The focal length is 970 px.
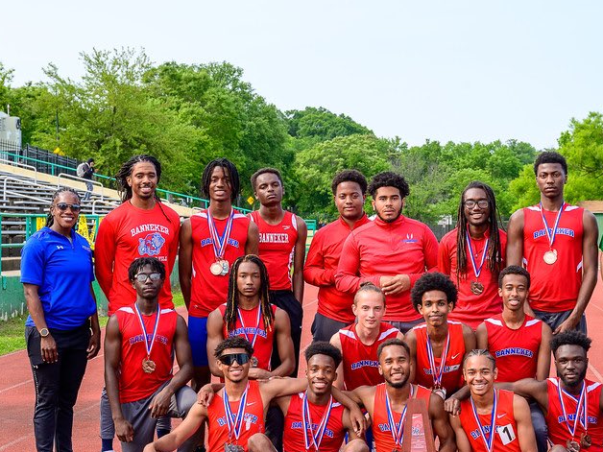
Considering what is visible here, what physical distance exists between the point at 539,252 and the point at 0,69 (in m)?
58.3

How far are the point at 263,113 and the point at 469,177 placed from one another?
17.6 m

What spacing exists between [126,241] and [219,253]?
0.62m

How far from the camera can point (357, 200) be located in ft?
23.1

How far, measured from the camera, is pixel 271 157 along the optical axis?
262 ft

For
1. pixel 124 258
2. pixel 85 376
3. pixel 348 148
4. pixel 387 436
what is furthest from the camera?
pixel 348 148

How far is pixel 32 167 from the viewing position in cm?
3724

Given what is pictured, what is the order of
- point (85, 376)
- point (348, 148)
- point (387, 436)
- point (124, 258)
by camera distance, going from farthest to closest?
1. point (348, 148)
2. point (85, 376)
3. point (124, 258)
4. point (387, 436)

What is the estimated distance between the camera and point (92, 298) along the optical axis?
6427 mm

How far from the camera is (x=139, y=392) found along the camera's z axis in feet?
20.4

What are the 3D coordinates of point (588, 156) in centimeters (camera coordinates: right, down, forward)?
(1977, -479, 6588)

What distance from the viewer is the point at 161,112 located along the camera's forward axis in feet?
153

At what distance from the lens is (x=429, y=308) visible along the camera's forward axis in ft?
19.1

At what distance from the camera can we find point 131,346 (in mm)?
6159

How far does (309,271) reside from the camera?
7.09m

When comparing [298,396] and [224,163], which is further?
[224,163]

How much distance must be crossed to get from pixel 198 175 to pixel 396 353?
2316 inches

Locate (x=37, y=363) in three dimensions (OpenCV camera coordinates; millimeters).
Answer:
(-1655, 866, 6168)

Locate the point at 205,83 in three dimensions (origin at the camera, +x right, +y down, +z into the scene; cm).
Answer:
(-683, -1020, 7048)

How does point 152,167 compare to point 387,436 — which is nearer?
point 387,436

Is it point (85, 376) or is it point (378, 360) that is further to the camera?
point (85, 376)

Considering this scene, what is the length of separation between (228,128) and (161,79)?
672 centimetres

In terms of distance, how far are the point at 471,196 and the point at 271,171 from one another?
1.60m
